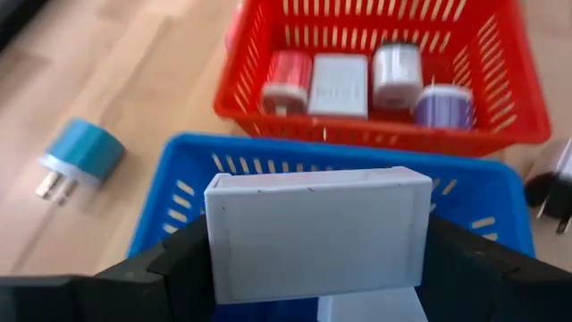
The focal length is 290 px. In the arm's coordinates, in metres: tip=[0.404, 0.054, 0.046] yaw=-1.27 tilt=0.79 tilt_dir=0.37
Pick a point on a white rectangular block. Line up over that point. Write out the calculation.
White rectangular block: at (318, 233)
Spot straight below the gripper: (315, 214)
Error right in the picture ≈ 0.000 m
Error up in the picture ≈ -0.014 m
Picture right, in the arm's axes = (cos(yaw), sin(yaw)) = (cos(-1.27), sin(-1.27)) = (0.296, -0.955)
Picture up, in the arm's axes = (-sin(yaw), cos(yaw)) = (0.955, 0.296)
Move = error right × picture right + error up × picture up = 0.000 × (0.296, -0.955) + (-0.014) × (0.955, 0.296) = (-0.013, -0.004) m
Goal = tip + move = (0.404, 0.054) + (-0.013, -0.004) = (0.391, 0.050) m
Length of the move = √((-0.013)² + (-0.004)²) = 0.014 m
Lined up before moving (within 0.02 m)? 0.014 < 0.02, so yes
